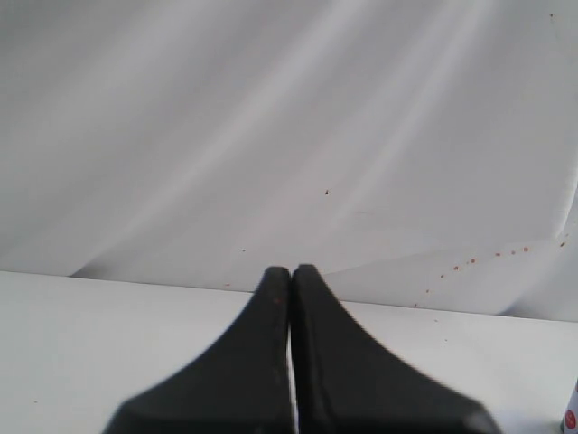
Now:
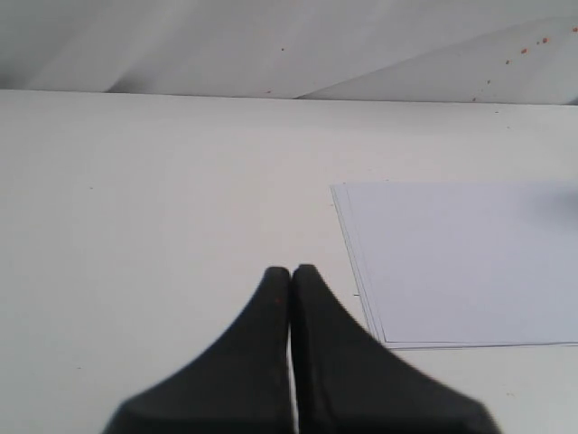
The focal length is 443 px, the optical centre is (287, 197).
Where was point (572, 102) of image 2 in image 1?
[500, 313]
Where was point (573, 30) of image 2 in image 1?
[497, 254]
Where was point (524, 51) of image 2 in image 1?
[456, 268]
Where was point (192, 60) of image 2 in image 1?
[160, 252]
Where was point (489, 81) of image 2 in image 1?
[427, 290]
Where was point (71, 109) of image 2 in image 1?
[33, 297]
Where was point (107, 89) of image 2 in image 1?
[72, 274]
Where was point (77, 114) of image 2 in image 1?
[37, 303]
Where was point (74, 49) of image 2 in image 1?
[48, 236]
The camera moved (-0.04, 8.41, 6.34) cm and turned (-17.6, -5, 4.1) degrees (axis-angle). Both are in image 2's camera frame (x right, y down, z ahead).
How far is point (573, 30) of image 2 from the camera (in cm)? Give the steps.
Same point in image 1: (497, 254)
Lens distortion: small
Corrected for the turn = (497, 254) rotated by (17.6, 5, -4.1) degrees = (549, 98)
Parallax in y = 98 - 30 = 68 px
Pixels from centre = 98 - 197 = -99 px
Depth = (focal length · move down - pixels from centre · move ahead) / parallax = (443 · 8.41 - (-99) · 6.34) / 68 = (3725.63 - (-627.66)) / 68 = 4353.29 / 68 = 64.0 cm
